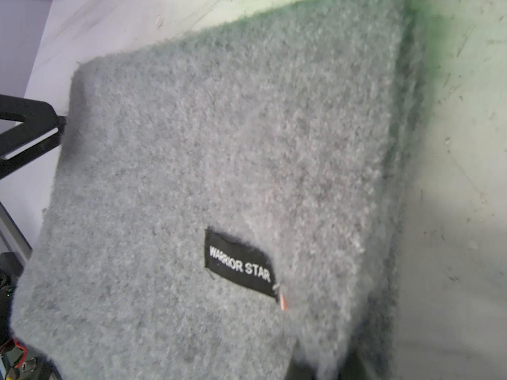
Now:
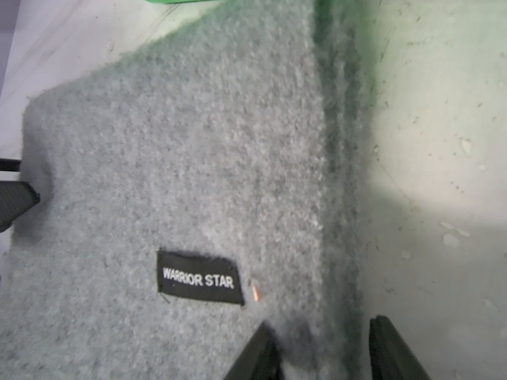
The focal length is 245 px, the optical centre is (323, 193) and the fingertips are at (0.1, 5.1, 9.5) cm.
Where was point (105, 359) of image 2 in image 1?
[149, 320]
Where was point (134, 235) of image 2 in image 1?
[186, 209]
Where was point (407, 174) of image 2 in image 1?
[479, 168]
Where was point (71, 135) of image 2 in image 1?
[127, 105]
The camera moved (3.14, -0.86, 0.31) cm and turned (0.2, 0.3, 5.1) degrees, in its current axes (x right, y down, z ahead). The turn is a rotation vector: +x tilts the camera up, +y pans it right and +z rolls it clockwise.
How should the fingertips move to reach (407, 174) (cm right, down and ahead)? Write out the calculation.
Match in image 1: (479, 168)
Lens distortion: small
Without the rotation = (479, 168) rotated by (-0.2, -0.3, -5.1) degrees = (474, 155)
Disparity in x = 474 − 407 = 67 px
Pixels from centre = 474 − 323 = 151 px
Depth = (focal length × move right − pixels from centre × move ahead) ÷ disparity = (245 × 3.14 − 151 × 0.31) ÷ 67 = (769.3 − 46.81) ÷ 67 = 722.49 ÷ 67 = 10.8 cm
Right of the camera = (x − centre x) × depth ÷ focal length = (407 − 323) × 10.8 ÷ 245 = 3.7 cm
Down from the camera = (y − centre y) × depth ÷ focal length = (174 − 193) × 10.8 ÷ 245 = -0.8 cm
From the fingertips = (right, down, depth) − fingertips = (3.7, -0.8, 10.8) − (0.1, 5.1, 9.5) = (3.6, -5.9, 1.3) cm
Between the fingers? no
